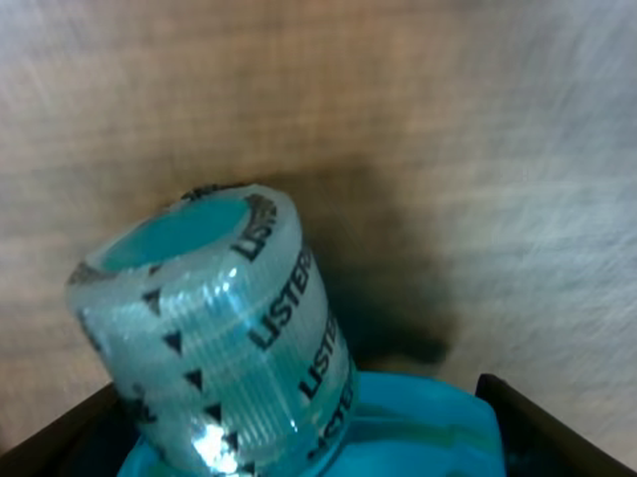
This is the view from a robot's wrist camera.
For this photo, is pixel column 279, row 66 or pixel column 0, row 423 closer to the camera?
=> pixel column 279, row 66
From the camera, how far is pixel column 215, row 29? I need it in mm. Number only.
=> 58
At what distance from the camera does pixel column 511, row 317 appear? I need it in mm. Number only.
=> 97
distance from camera to pixel column 151, row 219? I need it in mm. Number only.
=> 68
